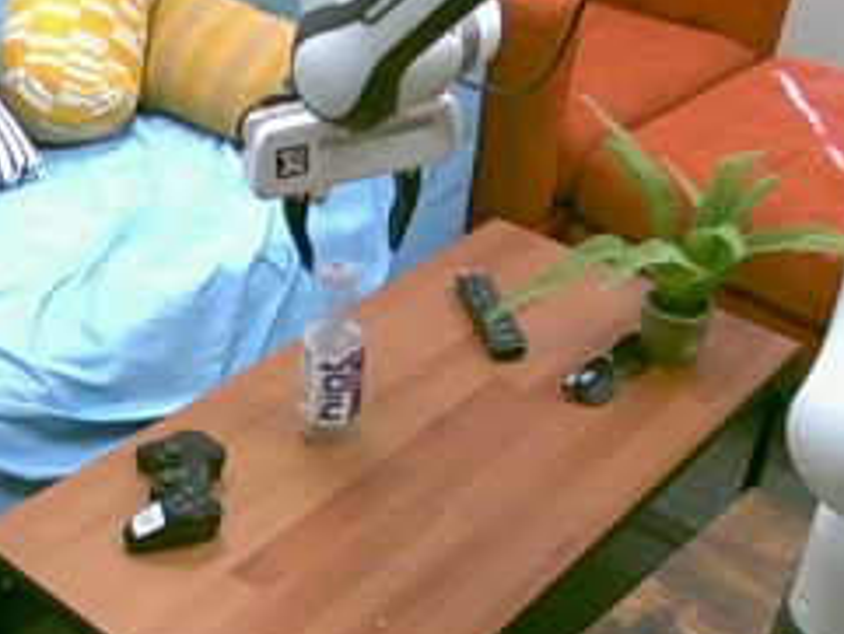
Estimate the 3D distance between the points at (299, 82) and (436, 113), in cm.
22.5
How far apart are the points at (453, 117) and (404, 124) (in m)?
0.044
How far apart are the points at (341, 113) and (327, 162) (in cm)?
19.3
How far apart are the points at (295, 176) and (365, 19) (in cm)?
26.1
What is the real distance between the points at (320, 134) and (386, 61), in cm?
22.5
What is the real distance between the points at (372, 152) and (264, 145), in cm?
10.5
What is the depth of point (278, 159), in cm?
121.7
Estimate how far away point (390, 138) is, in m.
1.240
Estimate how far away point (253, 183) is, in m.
1.227
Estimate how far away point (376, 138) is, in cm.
123.8
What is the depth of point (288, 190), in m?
1.241
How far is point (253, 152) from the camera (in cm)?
121.0
